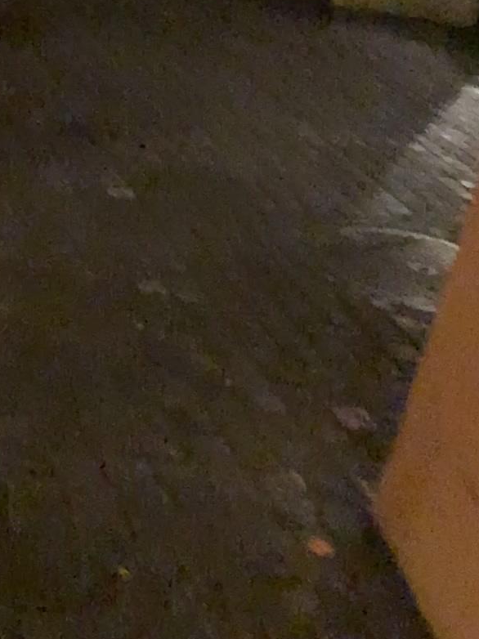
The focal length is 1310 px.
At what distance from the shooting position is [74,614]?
2149 millimetres

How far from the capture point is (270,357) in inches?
127

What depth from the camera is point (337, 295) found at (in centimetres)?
371

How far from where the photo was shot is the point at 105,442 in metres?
2.66

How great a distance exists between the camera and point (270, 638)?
221cm

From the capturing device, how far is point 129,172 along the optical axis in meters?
4.34
